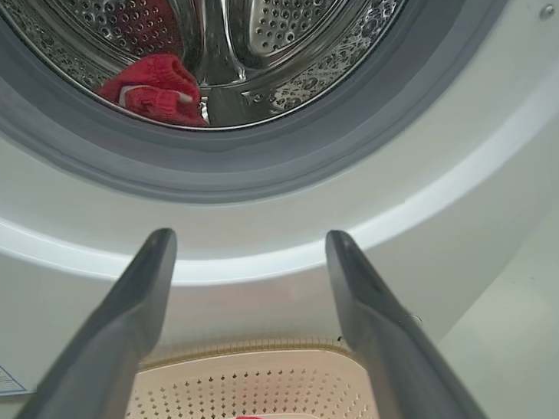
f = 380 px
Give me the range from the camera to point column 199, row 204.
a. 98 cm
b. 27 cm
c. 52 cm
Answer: b. 27 cm
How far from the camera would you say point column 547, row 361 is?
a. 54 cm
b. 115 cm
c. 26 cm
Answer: a. 54 cm
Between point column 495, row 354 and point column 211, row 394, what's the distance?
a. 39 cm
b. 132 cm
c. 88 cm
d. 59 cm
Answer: a. 39 cm
